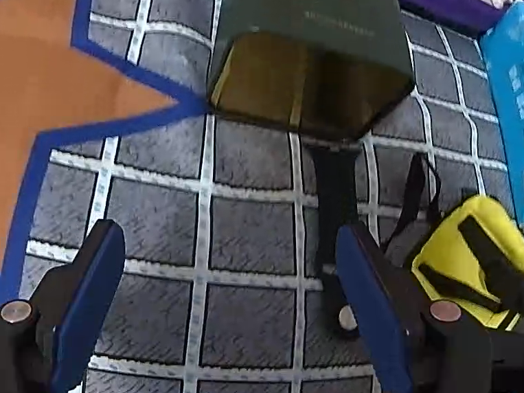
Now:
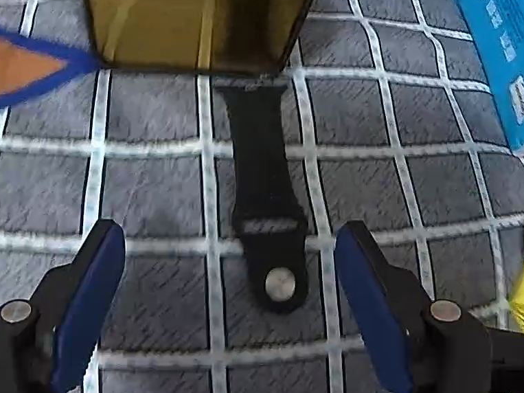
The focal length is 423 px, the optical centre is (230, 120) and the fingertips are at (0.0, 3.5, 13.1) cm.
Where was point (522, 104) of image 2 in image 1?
out of view
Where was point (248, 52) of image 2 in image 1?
[331, 117]
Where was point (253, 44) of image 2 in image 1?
[335, 111]
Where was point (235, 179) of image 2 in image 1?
[318, 227]
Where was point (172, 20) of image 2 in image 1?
[274, 81]
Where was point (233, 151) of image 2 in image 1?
[317, 203]
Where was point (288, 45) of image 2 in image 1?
[372, 120]
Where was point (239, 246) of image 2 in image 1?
[319, 283]
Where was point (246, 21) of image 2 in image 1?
[332, 90]
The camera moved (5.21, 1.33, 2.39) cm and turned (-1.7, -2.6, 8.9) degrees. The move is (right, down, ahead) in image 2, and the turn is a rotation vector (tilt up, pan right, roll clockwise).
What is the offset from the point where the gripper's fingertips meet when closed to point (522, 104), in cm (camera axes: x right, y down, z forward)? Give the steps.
Same point in image 1: out of view, so can't triangulate
Depth by eye ≈ 17.8 cm
Right of the camera ≈ 14.9 cm
Down from the camera ≈ -0.9 cm
From the fingertips = (right, down, depth) - fingertips = (14.9, -0.9, 17.8) - (0.0, 3.5, 13.1) = (14.9, -4.4, 4.7) cm
If I closed now, would that point be between the fingertips? no
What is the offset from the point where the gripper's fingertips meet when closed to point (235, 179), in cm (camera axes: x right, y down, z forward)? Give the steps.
Same point in image 1: (318, 227)
Lens distortion: small
Without the rotation = (318, 227) rotated by (1.7, 2.6, -8.9) degrees = (352, 199)
Shift in x = 352 - 235 = 117 px
Pixels from centre = 352 - 230 = 122 px
Depth = (focal length * move right - pixels from centre * move ahead) / shift = (423 * 5.21 - 122 * 2.39) / 117 = (2203.83 - 291.58) / 117 = 1912.25 / 117 = 16.3 cm
Right of the camera = (x - centre x) * depth / focal length = (235 - 230) * 16.3 / 423 = 0.2 cm
Down from the camera = (y - centre y) * depth / focal length = (179 - 120) * 16.3 / 423 = 2.3 cm
From the fingertips = (right, down, depth) - fingertips = (0.2, 2.3, 16.3) - (0.0, 3.5, 13.1) = (0.2, -1.2, 3.2) cm
If I closed now, would that point be between the fingertips? no
